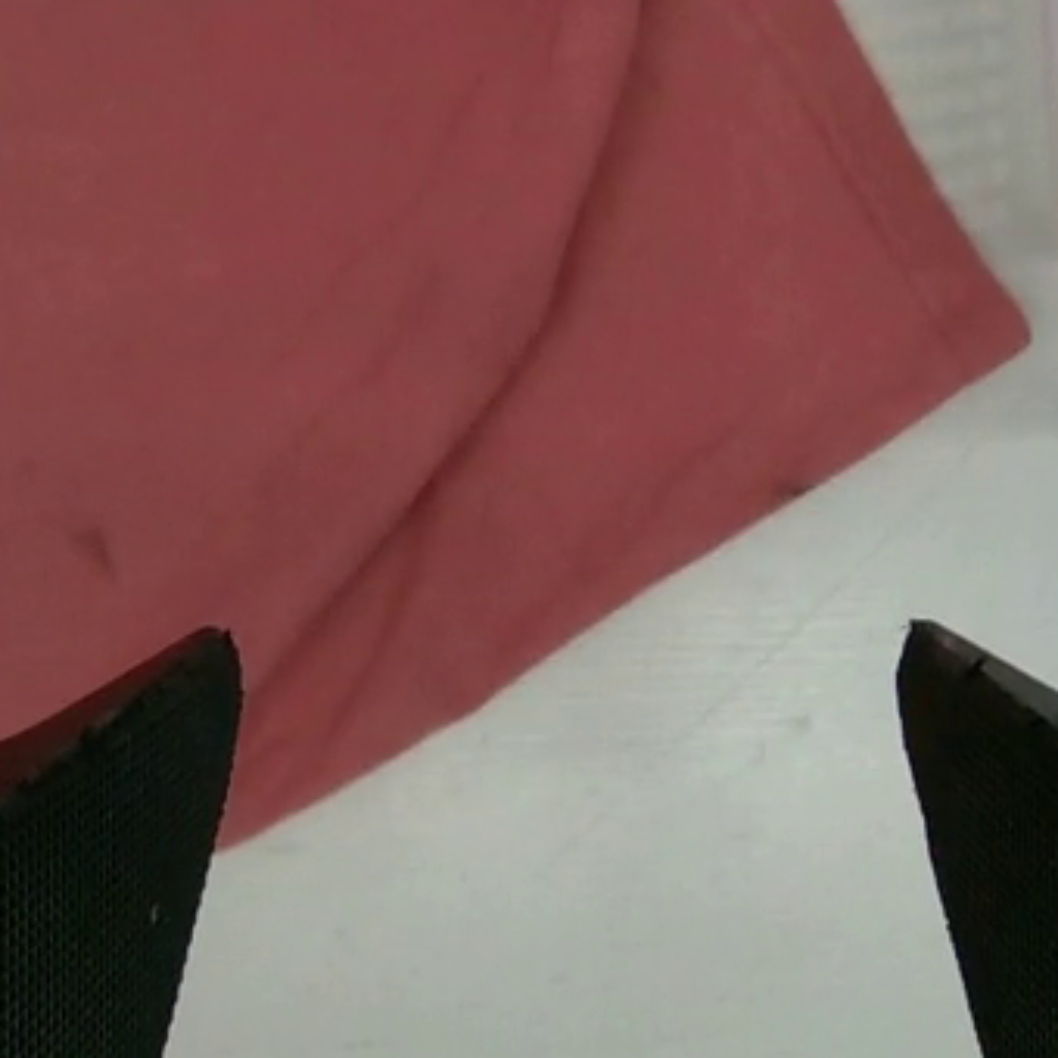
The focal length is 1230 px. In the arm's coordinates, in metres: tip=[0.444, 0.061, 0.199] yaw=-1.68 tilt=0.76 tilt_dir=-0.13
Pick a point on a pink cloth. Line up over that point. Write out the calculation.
Pink cloth: pixel (303, 182)
Spot straight below the gripper: (565, 464)
Gap right in the image ≈ -0.068 m
Gap up in the image ≈ 0.074 m
Image right, in the arm's axes = (cos(yaw), sin(yaw)) = (cos(-1.68), sin(-1.68)) = (-0.109, -0.994)
Image up, in the arm's axes = (-sin(yaw), cos(yaw)) = (0.994, -0.109)
Move = gap right × image right + gap up × image up = -0.068 × (-0.109, -0.994) + 0.074 × (0.994, -0.109) = (0.081, 0.060) m
Target = tip + move = (0.444, 0.061) + (0.081, 0.060) = (0.525, 0.121) m
Length of the move = √(0.081² + 0.060²) = 0.101 m
Lined up before the move (within 0.02 m)? 0.101 ≥ 0.02, so no
